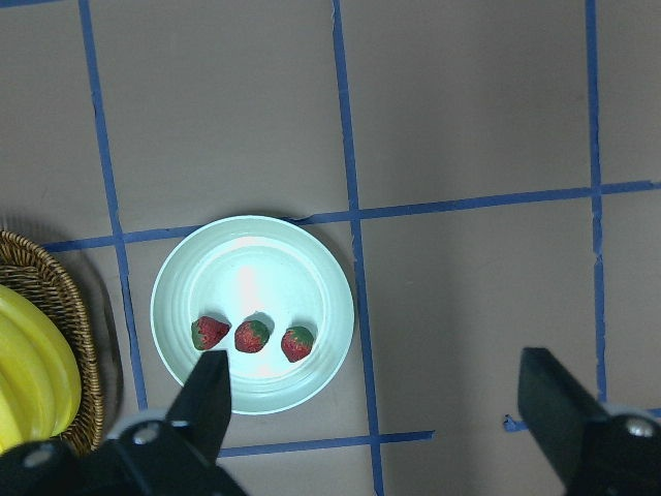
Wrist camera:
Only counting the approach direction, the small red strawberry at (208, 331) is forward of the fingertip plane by 28.6 cm.
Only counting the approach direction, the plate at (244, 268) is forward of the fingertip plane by 31.5 cm.
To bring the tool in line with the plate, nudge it left.
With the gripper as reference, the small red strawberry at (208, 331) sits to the left.
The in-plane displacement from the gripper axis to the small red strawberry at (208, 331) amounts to 14.3 cm to the left and 10.5 cm down.
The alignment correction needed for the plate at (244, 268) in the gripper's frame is 11.2 cm to the left and 5.0 cm down.
